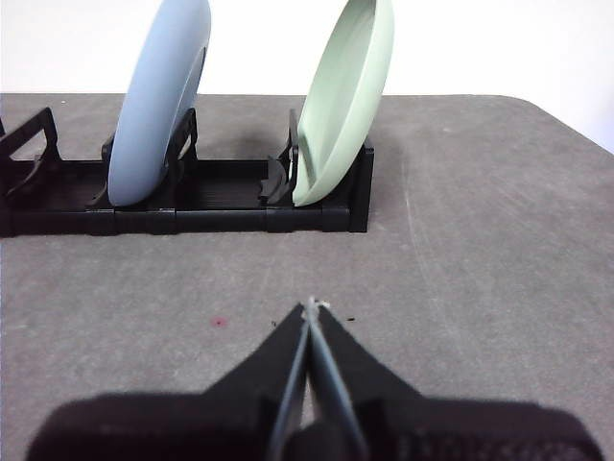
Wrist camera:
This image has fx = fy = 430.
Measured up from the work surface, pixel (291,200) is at two centimetres.
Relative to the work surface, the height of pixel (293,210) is two centimetres.
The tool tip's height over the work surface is twelve centimetres.
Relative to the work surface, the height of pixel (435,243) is zero centimetres.
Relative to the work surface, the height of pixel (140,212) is two centimetres.
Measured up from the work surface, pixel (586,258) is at zero centimetres.
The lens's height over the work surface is twenty-one centimetres.
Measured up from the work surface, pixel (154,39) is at sixteen centimetres.
